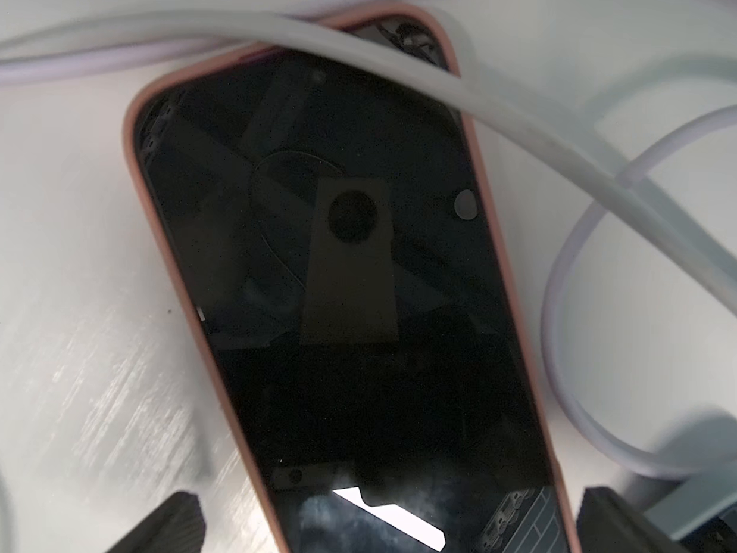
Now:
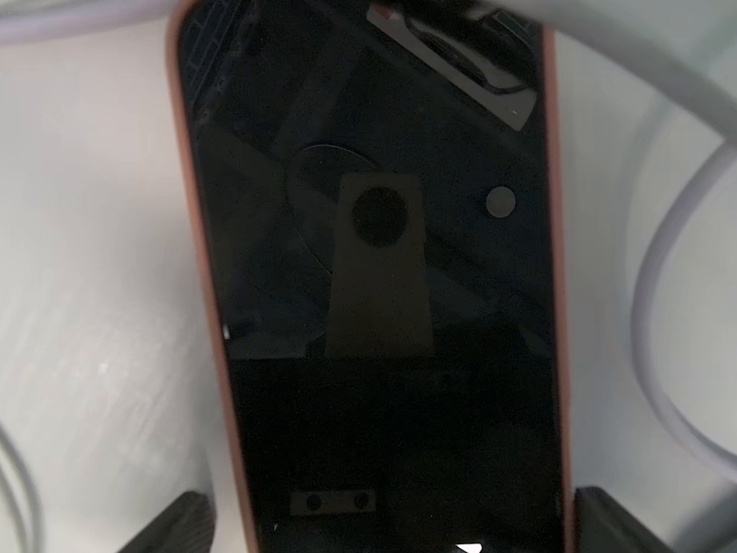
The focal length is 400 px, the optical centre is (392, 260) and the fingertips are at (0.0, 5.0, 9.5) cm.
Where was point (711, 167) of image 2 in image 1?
[596, 209]
